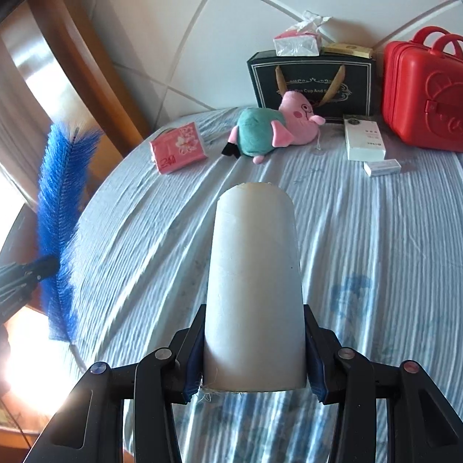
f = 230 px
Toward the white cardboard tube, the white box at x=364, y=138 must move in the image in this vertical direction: down.
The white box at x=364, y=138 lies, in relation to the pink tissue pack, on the right side of it in the image.
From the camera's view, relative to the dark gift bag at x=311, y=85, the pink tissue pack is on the left.
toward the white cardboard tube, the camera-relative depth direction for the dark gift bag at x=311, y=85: closer
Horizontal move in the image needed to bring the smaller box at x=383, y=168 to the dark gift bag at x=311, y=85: left.
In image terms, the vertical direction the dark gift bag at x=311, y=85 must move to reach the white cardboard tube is down.
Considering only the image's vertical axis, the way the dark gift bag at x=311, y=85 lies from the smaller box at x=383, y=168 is up.
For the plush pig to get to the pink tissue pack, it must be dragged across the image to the left.
